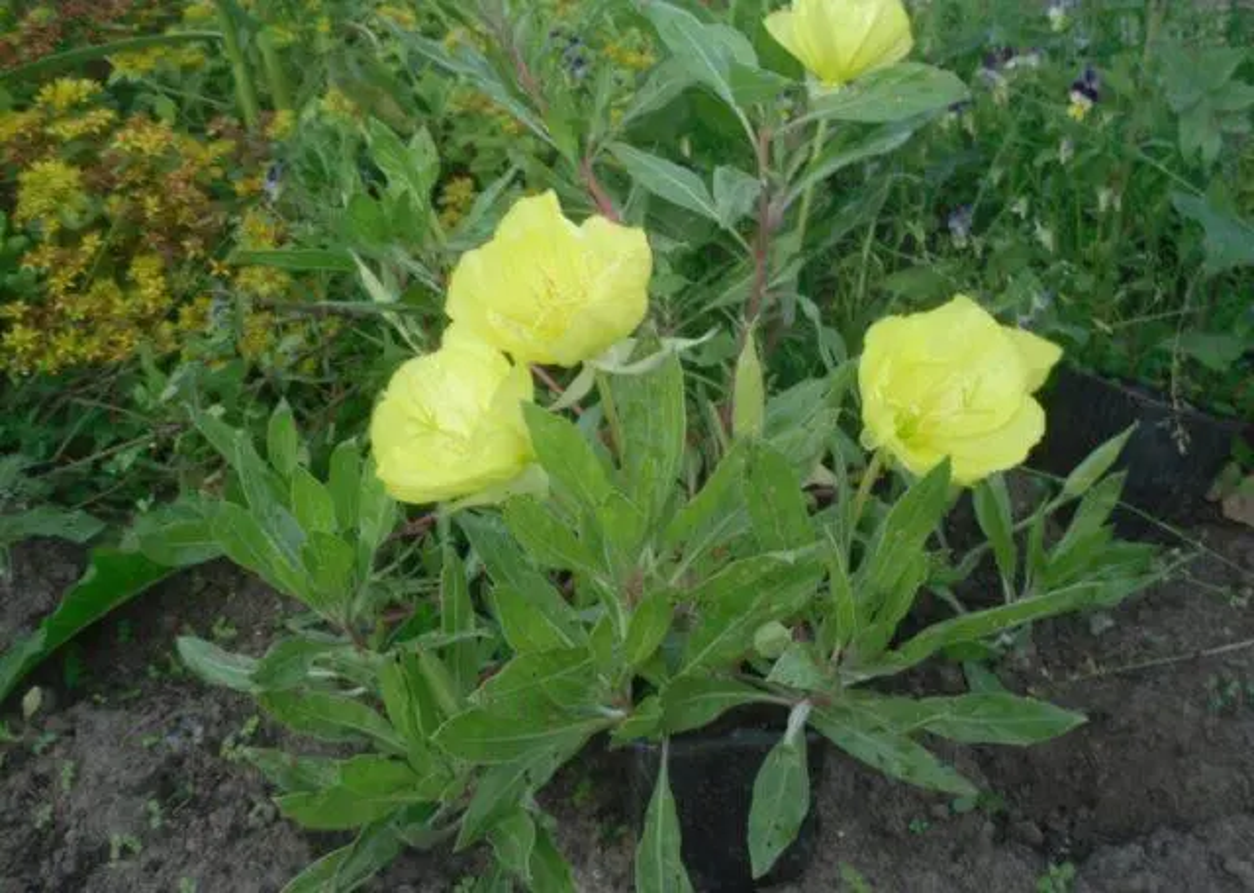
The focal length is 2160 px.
Prompt: What's the range from the camera to the yellow flower seen at x=553, y=284? (Unit: mm)
Response: 762

Prompt: is the broad green leaf seen at x=998, y=719 over 40 mm wide
Yes or no?
Response: no

Prompt: Can I get the width of the plant stem seen at x=812, y=183? (Unit: mm)
Response: 4

Prompt: I'd like to know the width of the yellow flower seen at x=553, y=284. (Unit: mm)
Response: 71

Prompt: For a two-finger grasp, how wide is the narrow green leaf seen at x=888, y=751? (Unit: mm)
Response: 16

Prompt: So how far is the broad green leaf seen at x=998, y=719 from the plant stem seen at x=812, y=183? (Unit: mm)
Response: 245

Prompt: Report the point-to-point distance between the narrow green leaf seen at x=888, y=751 and the yellow flower seen at x=553, y=284. (Unit: mm)
Response: 245

